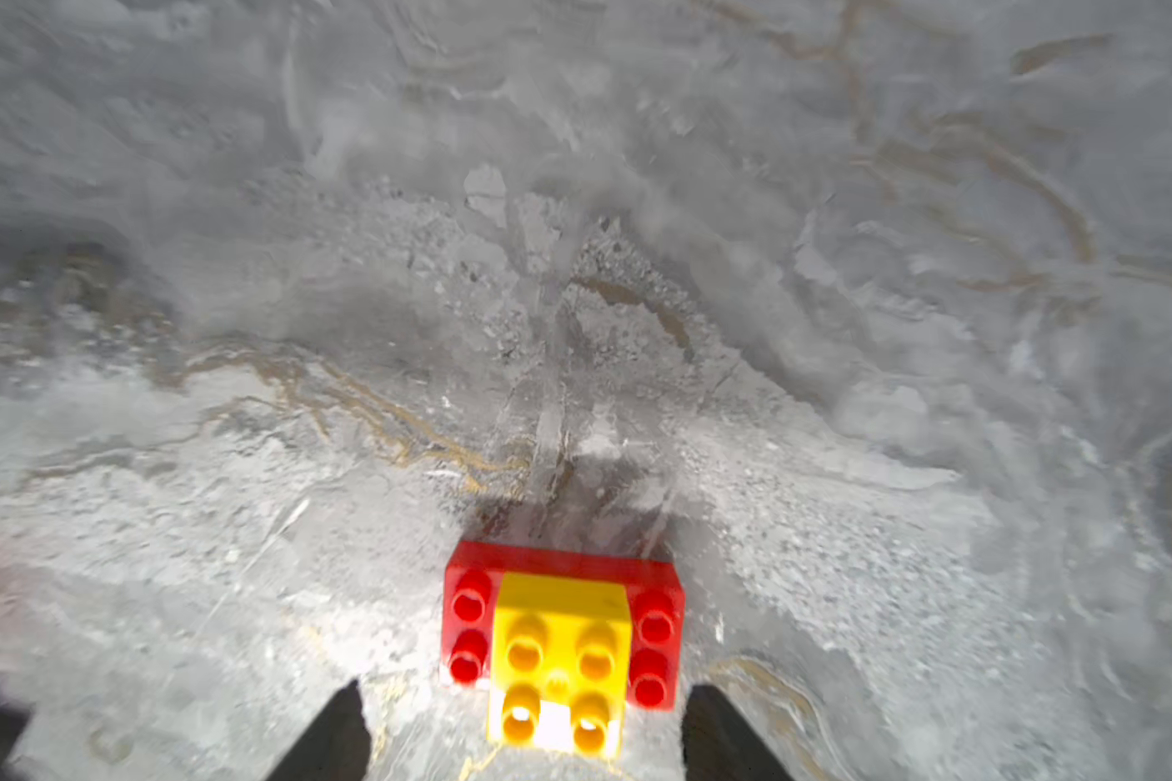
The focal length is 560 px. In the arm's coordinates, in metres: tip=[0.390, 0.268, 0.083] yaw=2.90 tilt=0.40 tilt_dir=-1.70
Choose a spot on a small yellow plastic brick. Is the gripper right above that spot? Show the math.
Small yellow plastic brick: pixel (564, 623)
Where the gripper would land: (543, 618)
Offset right in the image ≈ 0.005 m
Offset up in the image ≈ -0.001 m
Image right, in the arm's axes = (cos(yaw), sin(yaw)) = (cos(2.90), sin(2.90)) = (-0.971, 0.239)
Image up, in the arm's axes = (-sin(yaw), cos(yaw)) = (-0.239, -0.971)
Move = offset right × image right + offset up × image up = 0.005 × (-0.971, 0.239) + (-0.001) × (-0.239, -0.971) = (-0.005, 0.002) m
Goal = tip + move = (0.390, 0.268) + (-0.005, 0.002) = (0.385, 0.270) m
Distance to move = √((-0.005)² + 0.002²) = 0.005 m
Lined up (within 0.02 m)? 0.005 < 0.02, so yes
